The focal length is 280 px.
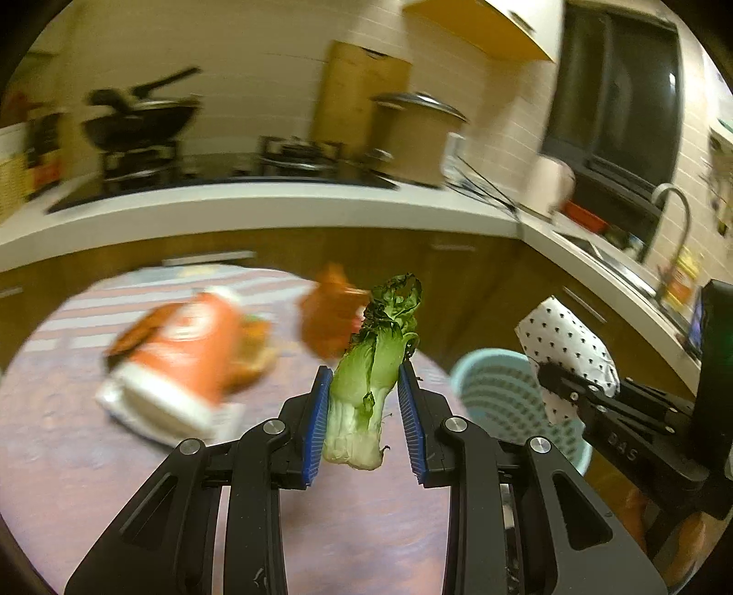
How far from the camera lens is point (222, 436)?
16.8 centimetres

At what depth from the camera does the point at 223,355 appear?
19.0 cm

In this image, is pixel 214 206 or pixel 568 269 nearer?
pixel 214 206

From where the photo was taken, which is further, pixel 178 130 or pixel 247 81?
pixel 247 81

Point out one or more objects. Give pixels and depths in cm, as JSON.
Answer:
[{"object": "greens", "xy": [371, 366], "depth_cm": 11.4}]

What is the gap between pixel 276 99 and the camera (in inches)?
27.45

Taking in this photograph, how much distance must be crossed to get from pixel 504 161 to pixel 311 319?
3.814 ft

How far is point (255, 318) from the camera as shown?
0.288 meters

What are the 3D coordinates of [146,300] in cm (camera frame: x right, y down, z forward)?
(-28.2, -0.3, 27.9)

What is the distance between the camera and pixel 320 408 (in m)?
0.088

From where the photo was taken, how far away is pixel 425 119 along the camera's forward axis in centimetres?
55.9

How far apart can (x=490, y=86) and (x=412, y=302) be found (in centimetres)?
137.7

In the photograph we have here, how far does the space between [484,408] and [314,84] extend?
1.041 meters

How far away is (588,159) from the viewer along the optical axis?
84.5 cm

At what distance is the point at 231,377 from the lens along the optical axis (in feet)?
0.712

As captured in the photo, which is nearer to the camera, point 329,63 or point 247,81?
point 247,81

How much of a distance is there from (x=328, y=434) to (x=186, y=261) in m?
0.381

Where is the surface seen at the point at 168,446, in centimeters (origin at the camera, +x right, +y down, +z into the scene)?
(-16.1, 11.6, 16.5)
